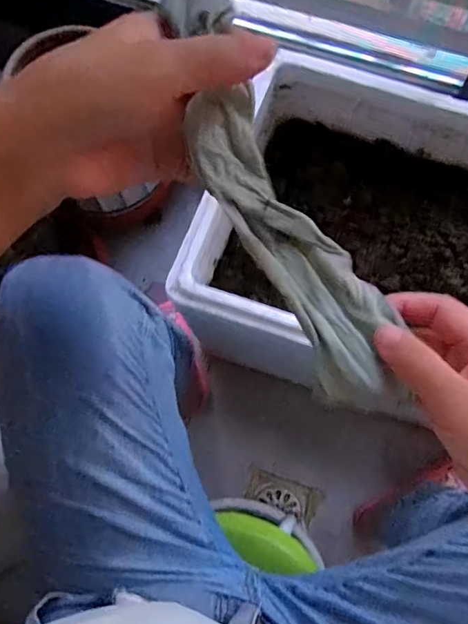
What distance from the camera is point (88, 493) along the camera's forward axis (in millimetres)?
406

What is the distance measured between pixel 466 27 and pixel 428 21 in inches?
2.16

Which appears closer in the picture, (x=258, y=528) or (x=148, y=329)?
(x=148, y=329)

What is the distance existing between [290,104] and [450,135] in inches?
8.28

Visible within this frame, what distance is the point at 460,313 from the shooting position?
243 millimetres

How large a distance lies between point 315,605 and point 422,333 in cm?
32.0

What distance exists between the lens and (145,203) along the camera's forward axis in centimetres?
84.7

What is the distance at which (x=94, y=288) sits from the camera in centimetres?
40.6

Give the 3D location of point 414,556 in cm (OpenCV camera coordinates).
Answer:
(16.2, 22.0, 40.7)

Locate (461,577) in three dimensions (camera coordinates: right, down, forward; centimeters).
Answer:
(18.1, 21.1, 35.7)

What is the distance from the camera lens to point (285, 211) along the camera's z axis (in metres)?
0.250

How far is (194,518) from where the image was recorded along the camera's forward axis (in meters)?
0.463

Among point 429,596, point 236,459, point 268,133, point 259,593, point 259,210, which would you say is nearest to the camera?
point 259,210

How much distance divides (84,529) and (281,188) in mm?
468

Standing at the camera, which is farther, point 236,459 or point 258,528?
point 236,459

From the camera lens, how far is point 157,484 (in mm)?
428

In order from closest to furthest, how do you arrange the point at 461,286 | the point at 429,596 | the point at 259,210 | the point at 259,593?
1. the point at 259,210
2. the point at 429,596
3. the point at 259,593
4. the point at 461,286

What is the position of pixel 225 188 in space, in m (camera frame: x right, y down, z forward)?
(-0.004, -0.059, 0.239)

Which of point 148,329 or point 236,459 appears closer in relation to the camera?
point 148,329

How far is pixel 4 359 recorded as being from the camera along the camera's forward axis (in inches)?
15.99

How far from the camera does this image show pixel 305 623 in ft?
1.377

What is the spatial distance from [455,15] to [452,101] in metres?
0.221

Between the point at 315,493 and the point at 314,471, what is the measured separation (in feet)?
0.114
